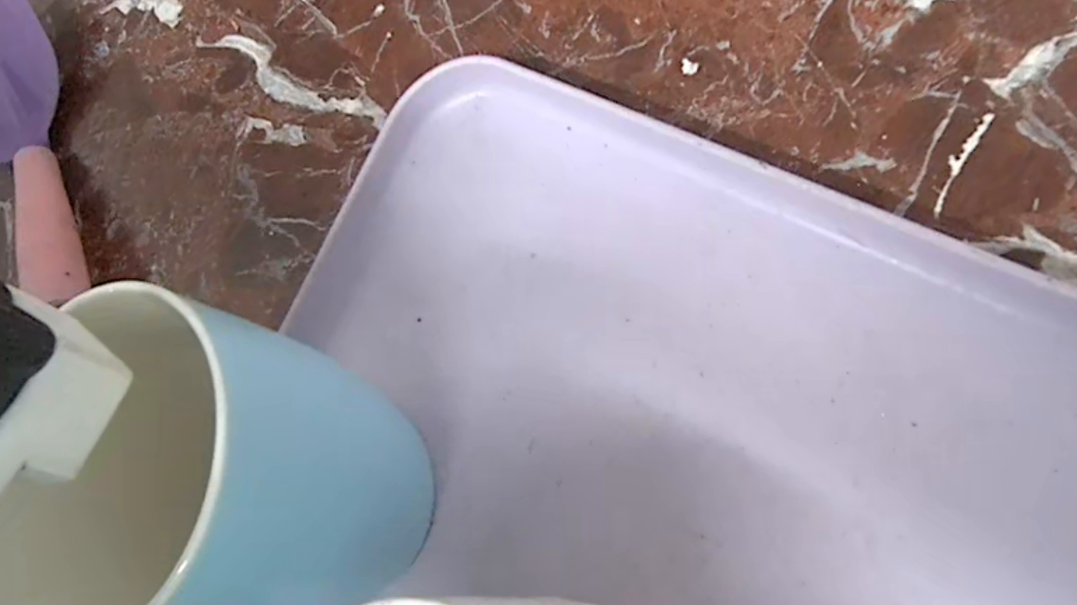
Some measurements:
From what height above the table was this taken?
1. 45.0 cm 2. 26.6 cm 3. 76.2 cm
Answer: 2
